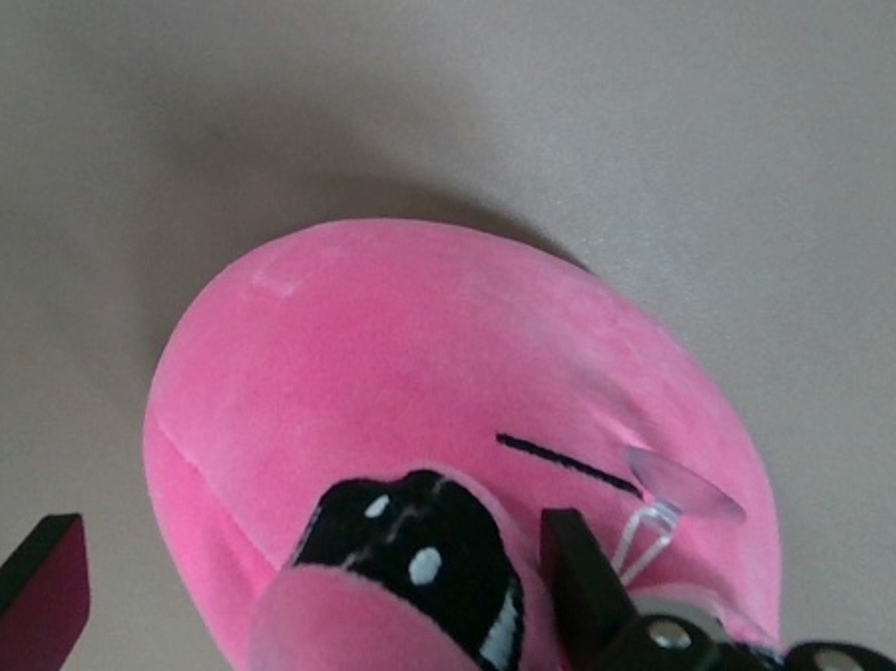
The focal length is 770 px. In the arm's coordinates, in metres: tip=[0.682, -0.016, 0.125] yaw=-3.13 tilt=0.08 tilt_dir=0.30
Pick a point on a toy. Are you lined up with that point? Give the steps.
Toy: at (401, 361)
Where the gripper would land: (314, 524)
Error right in the image ≈ 0.017 m
Error up in the image ≈ 0.020 m
Image right, in the arm's axes = (cos(yaw), sin(yaw)) = (cos(-3.13), sin(-3.13)) = (-1.000, -0.012)
Image up, in the arm's axes = (-sin(yaw), cos(yaw)) = (0.012, -1.000)
Move = error right * image right + error up * image up = 0.017 * (-1.000, -0.012) + 0.020 * (0.012, -1.000) = (-0.017, -0.020) m
New position = tip + move = (0.682, -0.016) + (-0.017, -0.020) = (0.665, -0.036) m
Distance to move = sqrt((-0.017)^2 + (-0.020)^2) = 0.026 m
Lined up (within 0.02 m)? 0.026 >= 0.02, so no
